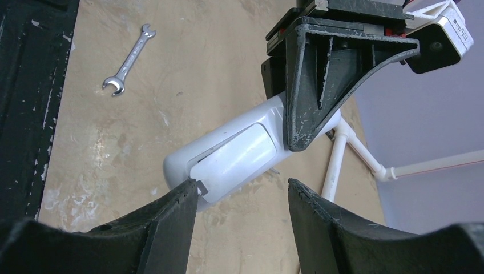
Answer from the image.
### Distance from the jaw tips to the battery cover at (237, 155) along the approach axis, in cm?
Around 2.3 cm forward.

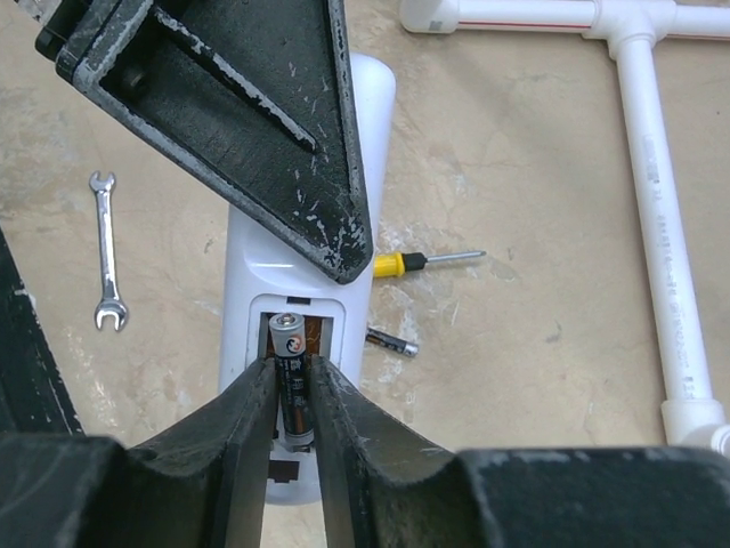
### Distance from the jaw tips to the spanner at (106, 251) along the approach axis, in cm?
Around 20.0 cm forward.

